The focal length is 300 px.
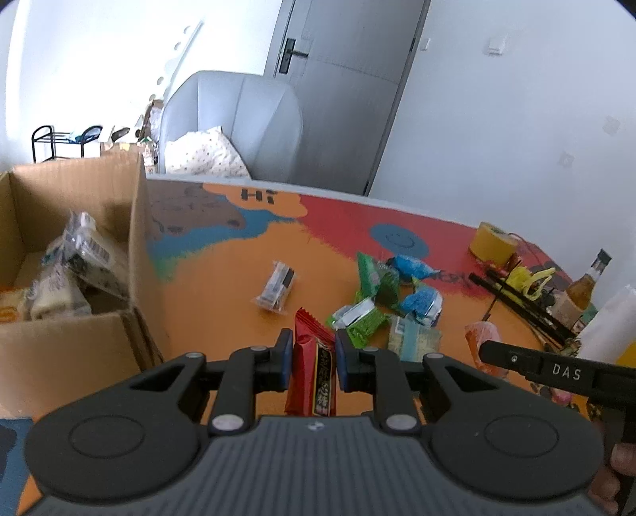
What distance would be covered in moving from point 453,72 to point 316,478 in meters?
1.600

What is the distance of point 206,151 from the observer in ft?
2.635

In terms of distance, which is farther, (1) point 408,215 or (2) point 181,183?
(1) point 408,215

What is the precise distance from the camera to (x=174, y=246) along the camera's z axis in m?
0.293

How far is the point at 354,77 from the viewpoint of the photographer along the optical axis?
5.109 feet

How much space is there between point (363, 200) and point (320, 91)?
1447 mm

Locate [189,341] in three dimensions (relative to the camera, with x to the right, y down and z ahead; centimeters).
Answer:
(-9.8, 5.8, 20.9)

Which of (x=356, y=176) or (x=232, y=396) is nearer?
(x=232, y=396)

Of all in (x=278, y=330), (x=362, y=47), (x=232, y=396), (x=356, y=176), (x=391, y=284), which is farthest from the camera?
(x=356, y=176)

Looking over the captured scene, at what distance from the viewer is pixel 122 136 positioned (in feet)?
4.496

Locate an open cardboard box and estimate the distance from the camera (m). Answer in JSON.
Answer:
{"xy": [76, 254], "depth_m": 0.158}

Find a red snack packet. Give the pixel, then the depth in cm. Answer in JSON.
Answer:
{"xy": [312, 373], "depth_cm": 12.1}

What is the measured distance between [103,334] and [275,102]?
3.129 feet

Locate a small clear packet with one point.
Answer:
(276, 288)

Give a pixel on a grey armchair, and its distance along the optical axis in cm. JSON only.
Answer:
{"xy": [235, 123], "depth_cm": 89.1}

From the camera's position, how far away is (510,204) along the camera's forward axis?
2.717 feet

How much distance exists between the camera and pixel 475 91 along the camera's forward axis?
96.8 centimetres

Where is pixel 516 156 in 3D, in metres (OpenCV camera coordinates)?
(0.687, -0.373, 0.792)

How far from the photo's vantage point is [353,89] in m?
1.611

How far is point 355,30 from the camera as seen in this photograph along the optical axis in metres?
1.359

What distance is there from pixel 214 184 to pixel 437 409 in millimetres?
442
